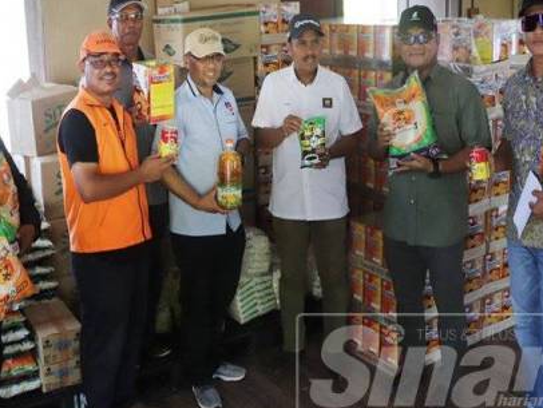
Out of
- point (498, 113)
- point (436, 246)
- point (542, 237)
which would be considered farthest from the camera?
point (498, 113)

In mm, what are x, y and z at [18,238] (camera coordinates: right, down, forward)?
(-937, 129, 2750)

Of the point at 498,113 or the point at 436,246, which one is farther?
the point at 498,113

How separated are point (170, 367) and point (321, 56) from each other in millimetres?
1861

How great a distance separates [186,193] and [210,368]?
0.93 meters

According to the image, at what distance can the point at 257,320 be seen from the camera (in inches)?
154

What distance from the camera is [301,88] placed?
346 cm

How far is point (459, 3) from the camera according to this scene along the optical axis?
19.5ft

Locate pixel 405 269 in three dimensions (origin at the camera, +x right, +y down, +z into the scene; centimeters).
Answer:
(59, 29, 335)

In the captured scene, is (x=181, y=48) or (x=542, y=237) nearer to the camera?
(x=542, y=237)

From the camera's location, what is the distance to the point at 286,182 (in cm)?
350

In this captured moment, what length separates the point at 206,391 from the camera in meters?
3.40

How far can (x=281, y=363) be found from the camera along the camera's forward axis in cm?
379

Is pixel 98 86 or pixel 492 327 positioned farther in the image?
pixel 492 327

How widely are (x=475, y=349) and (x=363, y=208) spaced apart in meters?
0.92

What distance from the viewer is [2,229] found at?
241 cm

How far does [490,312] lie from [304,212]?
119 centimetres

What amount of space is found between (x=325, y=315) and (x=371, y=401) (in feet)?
1.72

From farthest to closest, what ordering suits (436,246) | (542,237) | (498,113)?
(498,113) → (436,246) → (542,237)

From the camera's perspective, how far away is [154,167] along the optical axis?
2786mm

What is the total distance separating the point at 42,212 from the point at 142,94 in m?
0.89

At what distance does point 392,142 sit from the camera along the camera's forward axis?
3.14 meters

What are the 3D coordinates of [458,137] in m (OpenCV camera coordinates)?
(0.77, -0.28, 3.18)
